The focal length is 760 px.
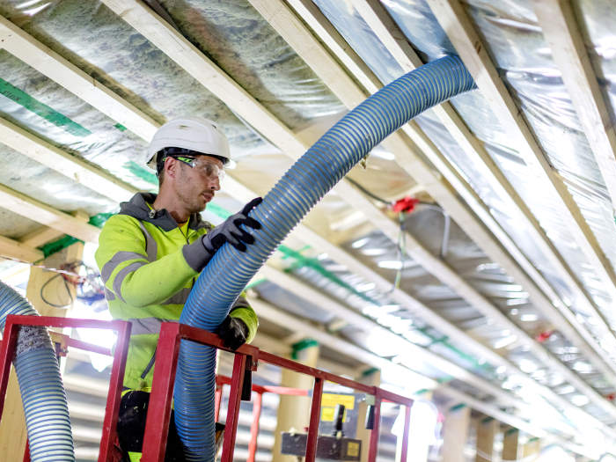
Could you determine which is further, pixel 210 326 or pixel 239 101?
pixel 239 101

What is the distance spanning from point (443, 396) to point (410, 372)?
1.20m

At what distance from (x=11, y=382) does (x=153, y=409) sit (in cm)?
294

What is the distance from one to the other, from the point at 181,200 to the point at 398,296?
3.74 m

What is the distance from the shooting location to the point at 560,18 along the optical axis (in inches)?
79.2

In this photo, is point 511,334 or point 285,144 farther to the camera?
point 511,334

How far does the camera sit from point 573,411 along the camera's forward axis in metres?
9.96

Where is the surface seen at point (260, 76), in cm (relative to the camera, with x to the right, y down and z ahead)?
(-22, -72, 353)

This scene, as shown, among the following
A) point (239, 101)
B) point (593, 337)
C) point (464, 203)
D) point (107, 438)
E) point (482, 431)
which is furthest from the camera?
point (482, 431)

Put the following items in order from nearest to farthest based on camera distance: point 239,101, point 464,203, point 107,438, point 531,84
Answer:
point 107,438 → point 531,84 → point 239,101 → point 464,203

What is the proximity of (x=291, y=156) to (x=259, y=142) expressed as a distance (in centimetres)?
23

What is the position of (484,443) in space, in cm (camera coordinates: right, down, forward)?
(250, 301, 1082)

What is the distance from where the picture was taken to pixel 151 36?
3.04 m

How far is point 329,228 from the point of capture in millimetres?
5204

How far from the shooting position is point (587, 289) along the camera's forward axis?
16.3 feet

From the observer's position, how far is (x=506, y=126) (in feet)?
9.37

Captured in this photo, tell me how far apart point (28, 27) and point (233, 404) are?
1938mm

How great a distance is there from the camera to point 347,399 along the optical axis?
420 cm

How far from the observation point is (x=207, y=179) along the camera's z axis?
239 centimetres

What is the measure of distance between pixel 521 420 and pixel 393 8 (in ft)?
29.9

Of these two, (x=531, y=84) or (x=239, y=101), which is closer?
(x=531, y=84)

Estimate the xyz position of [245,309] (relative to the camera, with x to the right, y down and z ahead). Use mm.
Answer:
(-191, 241, 2337)

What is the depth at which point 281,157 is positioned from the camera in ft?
14.5
